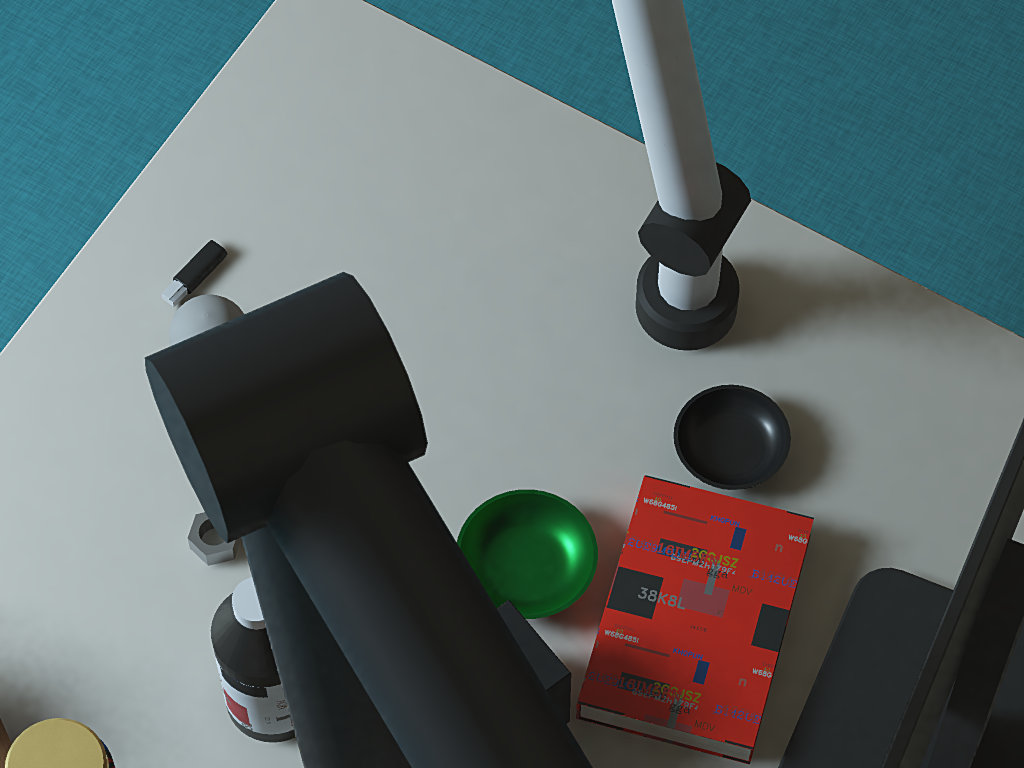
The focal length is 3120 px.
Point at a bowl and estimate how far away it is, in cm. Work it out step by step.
Position in the image: (732, 437)
Edges: (674, 437), (790, 437)
Apparent span = 790 − 674 = 116 px
Actual span ≈ 8.0 cm
Distance = focal length × actual span ÷ apparent span = 3120 × 8.0 ÷ 116 = 215.2 cm
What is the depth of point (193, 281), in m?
2.22
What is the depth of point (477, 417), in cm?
217.9
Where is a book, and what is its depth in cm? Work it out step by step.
Position in the image: (695, 619)
Edges: (661, 740), (726, 495)
Apparent span = √((726 − 661)² + (740 − 495)²) = 253 px
Actual span ≈ 17.5 cm
Distance = focal length × actual span ÷ apparent span = 3120 × 17.5 ÷ 253 = 215.8 cm
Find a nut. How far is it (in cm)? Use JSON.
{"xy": [206, 550], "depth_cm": 211.3}
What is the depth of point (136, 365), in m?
2.20
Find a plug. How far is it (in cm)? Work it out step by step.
Position in the image: (194, 272)
Edges: (166, 301), (220, 246)
Apparent span = √((220 − 166)² + (301 − 246)²) = 77 px
Actual span ≈ 5.7 cm
Distance = focal length × actual span ÷ apparent span = 3120 × 5.7 ÷ 77 = 231.0 cm
